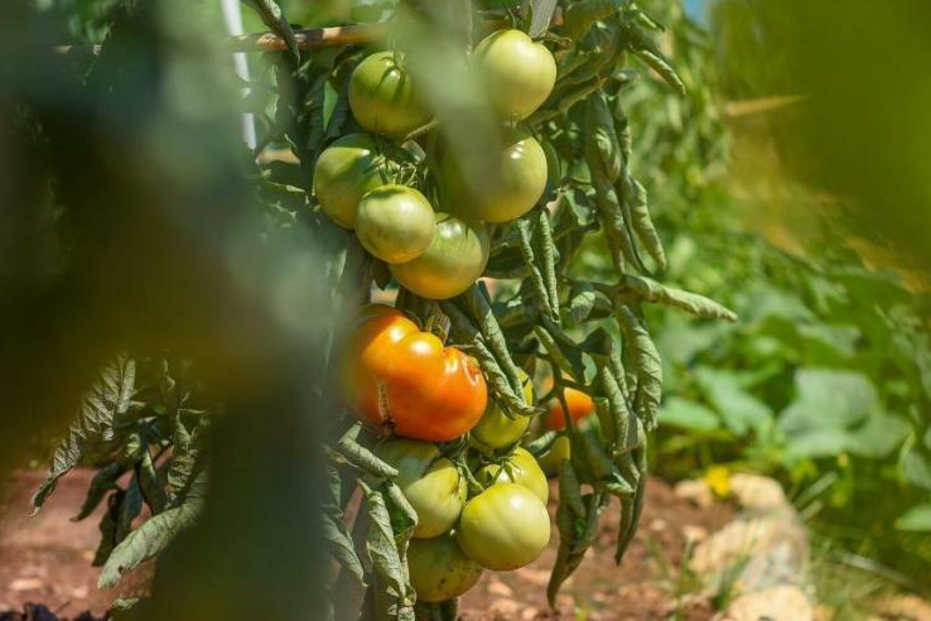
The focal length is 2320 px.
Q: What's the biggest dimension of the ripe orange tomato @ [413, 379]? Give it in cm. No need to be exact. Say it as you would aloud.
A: nine centimetres
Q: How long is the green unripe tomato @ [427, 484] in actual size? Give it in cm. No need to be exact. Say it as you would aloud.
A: six centimetres
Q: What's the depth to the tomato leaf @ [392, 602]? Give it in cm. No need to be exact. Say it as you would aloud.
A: one hundred forty centimetres
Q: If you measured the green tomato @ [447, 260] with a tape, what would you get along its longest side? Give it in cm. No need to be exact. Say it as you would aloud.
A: six centimetres
